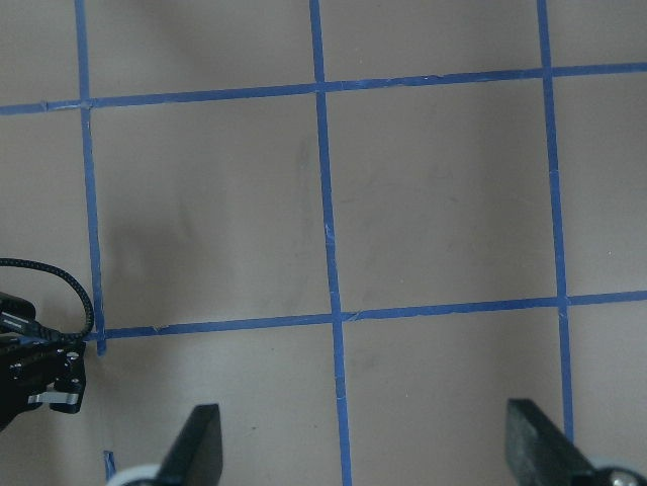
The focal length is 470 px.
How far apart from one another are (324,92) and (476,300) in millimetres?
268

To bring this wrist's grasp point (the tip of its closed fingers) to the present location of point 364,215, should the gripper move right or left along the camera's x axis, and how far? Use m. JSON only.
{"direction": "right", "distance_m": 0.029}

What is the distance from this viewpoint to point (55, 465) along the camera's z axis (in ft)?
1.609

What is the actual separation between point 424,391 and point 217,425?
38.9cm

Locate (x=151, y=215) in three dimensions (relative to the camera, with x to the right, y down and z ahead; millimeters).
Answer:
(-181, -29, 487)

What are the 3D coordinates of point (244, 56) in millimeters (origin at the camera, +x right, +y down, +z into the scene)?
(-84, -193, 486)

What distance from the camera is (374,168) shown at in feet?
1.604

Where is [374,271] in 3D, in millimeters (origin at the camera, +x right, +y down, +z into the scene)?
(51, 30, 491)

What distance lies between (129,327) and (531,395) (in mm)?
426

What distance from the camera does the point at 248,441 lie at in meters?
0.492

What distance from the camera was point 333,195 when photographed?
0.489 meters

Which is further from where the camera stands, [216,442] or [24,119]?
[24,119]

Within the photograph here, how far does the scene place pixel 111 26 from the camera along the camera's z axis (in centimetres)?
48.4

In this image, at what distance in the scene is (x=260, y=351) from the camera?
1.610 ft

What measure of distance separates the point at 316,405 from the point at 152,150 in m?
0.315

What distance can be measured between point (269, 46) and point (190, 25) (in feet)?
0.275

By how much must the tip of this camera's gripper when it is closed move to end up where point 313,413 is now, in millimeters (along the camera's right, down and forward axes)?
(-24, 121, 332)

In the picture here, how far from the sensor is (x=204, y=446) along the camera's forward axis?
4.98 inches

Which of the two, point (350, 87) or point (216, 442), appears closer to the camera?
point (216, 442)

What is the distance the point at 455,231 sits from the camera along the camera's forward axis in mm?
491

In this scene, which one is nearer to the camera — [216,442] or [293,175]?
[216,442]

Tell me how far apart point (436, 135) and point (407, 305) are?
17.9 centimetres

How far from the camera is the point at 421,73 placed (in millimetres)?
488

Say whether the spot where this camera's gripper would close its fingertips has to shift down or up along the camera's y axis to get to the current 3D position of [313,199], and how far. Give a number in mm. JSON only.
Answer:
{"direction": "up", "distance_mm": 102}

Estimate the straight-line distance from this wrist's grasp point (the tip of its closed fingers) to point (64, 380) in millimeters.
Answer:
335
